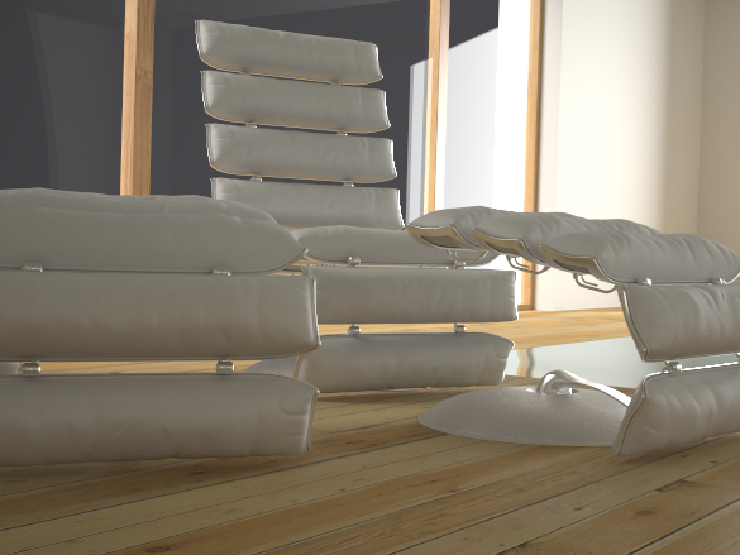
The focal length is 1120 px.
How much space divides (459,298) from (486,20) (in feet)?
12.0

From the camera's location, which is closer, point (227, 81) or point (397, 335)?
point (397, 335)

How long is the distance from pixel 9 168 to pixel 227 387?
2295 millimetres

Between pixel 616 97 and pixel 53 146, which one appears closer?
pixel 53 146

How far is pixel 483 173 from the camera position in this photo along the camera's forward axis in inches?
236

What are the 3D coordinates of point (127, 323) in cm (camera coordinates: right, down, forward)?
(-35, 7, 169)

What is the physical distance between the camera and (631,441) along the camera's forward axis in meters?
1.84

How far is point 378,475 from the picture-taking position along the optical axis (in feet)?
5.68

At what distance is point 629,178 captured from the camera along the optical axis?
705cm

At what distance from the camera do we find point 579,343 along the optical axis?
4.22 meters

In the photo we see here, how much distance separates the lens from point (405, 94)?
5.42 meters

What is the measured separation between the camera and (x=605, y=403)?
7.13 feet

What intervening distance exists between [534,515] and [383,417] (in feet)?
2.75

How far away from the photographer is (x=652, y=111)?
23.9 feet

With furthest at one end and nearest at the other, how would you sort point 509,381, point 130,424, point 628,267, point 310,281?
1. point 509,381
2. point 628,267
3. point 310,281
4. point 130,424

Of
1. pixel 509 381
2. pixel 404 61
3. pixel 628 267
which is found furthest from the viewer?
pixel 404 61

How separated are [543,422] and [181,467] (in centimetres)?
68

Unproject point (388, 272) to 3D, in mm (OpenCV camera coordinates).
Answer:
(44, -12, 2564)

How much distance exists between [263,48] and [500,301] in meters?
1.08

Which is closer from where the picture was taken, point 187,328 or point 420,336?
point 187,328

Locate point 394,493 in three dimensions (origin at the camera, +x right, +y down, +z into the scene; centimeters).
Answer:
(4, 31, 161)

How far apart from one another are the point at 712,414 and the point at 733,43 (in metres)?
6.45

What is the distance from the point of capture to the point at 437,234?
84.4 inches
